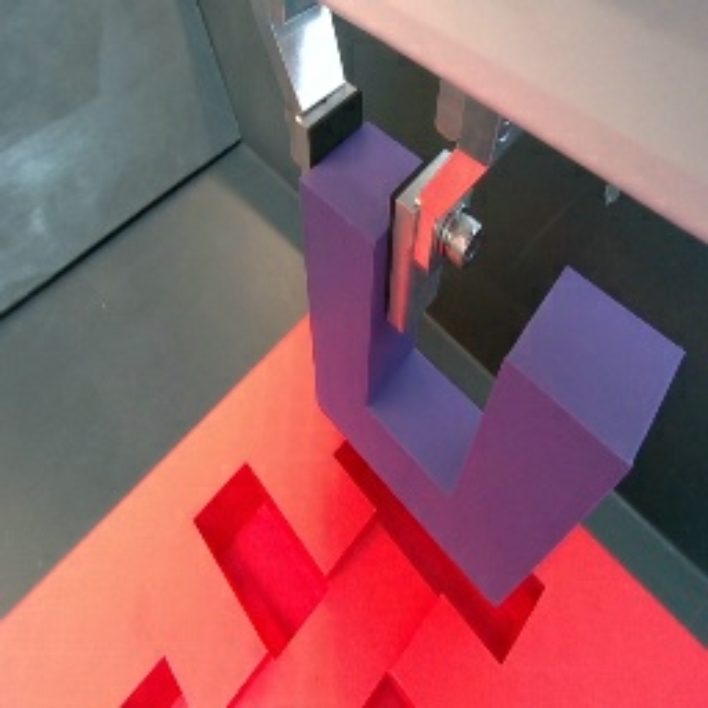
Along the camera's viewing axis, the board at (139,595) is 7.8 in out.
Compared with point (535,526), point (410,488) is farther from the lens by 2.1 in.
In this image, point (31,225) is behind point (554,562) by roughly 6.3 in.
When point (407,466) and point (396,125) are compared by camera distance, the farther is point (396,125).
The distance between the camera and point (485,457) comes out to 5.2 in.
